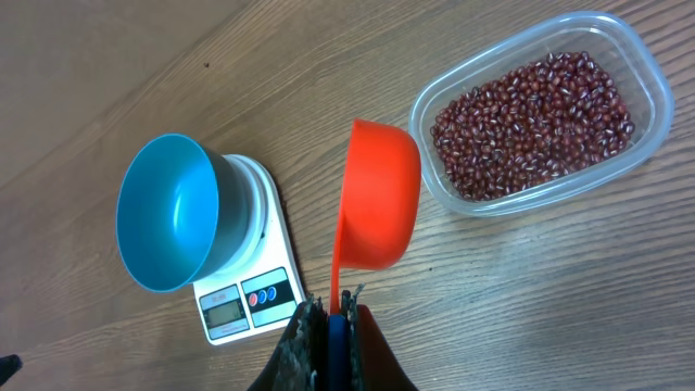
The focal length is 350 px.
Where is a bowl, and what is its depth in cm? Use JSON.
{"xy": [592, 32], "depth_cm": 24.0}
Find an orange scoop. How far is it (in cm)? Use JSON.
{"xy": [377, 212], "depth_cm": 11.0}
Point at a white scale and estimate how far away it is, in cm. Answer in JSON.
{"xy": [250, 294], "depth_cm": 40.7}
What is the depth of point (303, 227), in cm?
40.7
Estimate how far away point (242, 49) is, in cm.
48.9
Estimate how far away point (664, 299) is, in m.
0.255
